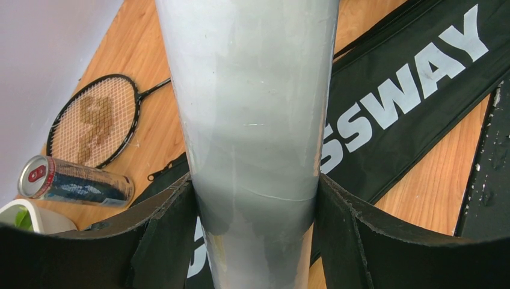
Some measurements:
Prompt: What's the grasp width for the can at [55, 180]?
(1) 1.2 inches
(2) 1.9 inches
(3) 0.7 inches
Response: (2) 1.9 inches

